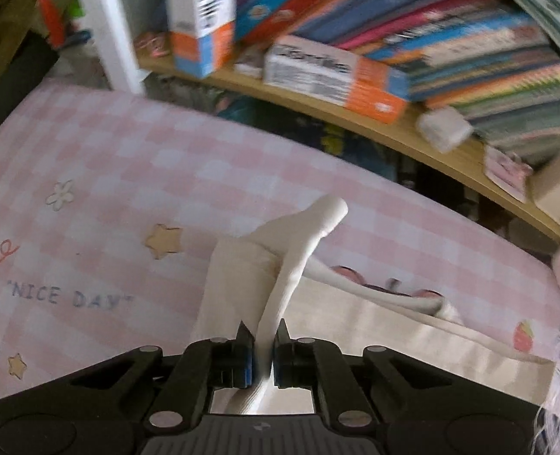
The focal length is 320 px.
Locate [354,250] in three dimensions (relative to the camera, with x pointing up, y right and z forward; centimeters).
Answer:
(-1.9, 6.4, 27.4)

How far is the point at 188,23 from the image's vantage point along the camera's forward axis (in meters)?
0.273

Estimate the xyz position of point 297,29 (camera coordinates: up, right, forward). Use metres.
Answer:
(0.227, 0.023, 0.319)

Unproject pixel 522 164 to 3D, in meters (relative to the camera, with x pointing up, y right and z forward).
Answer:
(0.085, 0.310, 0.318)

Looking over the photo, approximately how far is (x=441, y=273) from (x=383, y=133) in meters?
0.152

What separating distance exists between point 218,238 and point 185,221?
3.4cm

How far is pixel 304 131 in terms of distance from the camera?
413mm

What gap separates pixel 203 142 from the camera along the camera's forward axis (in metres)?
0.318

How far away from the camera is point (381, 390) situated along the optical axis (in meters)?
0.069

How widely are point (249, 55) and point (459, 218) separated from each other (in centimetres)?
29.4

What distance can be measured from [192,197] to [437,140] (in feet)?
0.857

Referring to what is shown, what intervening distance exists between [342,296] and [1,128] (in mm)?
486

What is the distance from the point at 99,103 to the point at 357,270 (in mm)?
355

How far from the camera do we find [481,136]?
0.329 metres

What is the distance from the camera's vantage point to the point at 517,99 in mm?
274

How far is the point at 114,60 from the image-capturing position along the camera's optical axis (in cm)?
32.3

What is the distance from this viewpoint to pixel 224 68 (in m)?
0.334

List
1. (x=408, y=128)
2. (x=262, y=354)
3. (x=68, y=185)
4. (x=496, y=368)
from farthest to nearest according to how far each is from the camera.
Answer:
1. (x=408, y=128)
2. (x=68, y=185)
3. (x=496, y=368)
4. (x=262, y=354)

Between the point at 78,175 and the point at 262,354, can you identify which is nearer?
the point at 262,354

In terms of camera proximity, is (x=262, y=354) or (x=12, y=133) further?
(x=12, y=133)

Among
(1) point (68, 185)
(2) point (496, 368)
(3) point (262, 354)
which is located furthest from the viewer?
(1) point (68, 185)

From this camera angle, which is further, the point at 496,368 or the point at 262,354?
the point at 496,368

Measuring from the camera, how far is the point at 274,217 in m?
0.279
